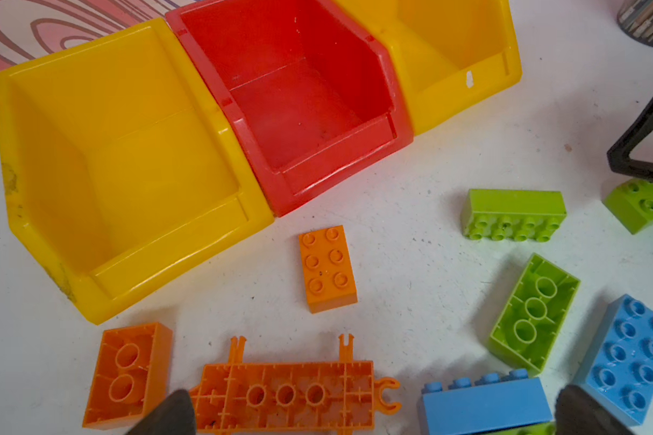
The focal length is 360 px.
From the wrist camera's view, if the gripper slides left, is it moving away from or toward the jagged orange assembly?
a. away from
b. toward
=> b
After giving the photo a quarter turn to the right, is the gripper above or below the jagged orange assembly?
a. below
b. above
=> a
